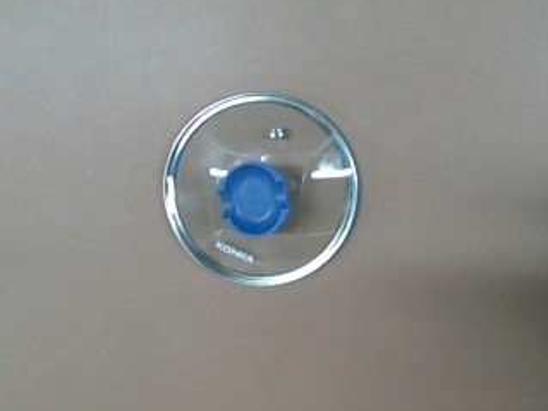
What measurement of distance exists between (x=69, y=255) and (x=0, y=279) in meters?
0.073

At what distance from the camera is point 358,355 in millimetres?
615

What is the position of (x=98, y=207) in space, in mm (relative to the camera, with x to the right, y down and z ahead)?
(-161, 2, 614)

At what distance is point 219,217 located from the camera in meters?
0.606

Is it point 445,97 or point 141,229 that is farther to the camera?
point 141,229

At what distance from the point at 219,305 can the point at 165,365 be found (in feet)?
0.264

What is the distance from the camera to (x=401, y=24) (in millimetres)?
567

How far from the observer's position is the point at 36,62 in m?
0.599

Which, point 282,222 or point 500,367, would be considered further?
point 500,367

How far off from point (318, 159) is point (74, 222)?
0.233 m

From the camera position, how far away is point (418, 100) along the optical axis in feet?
1.887

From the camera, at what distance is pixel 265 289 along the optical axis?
0.613 meters

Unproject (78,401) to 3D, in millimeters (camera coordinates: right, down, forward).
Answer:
(-191, 191, 646)

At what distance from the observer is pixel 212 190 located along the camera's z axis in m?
0.603

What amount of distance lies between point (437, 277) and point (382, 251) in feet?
0.180

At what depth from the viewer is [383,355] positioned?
2.010 ft

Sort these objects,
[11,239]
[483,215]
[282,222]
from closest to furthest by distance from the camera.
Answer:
[282,222], [483,215], [11,239]

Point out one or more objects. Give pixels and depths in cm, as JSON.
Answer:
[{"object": "blue knob", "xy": [253, 196], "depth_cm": 54.6}]
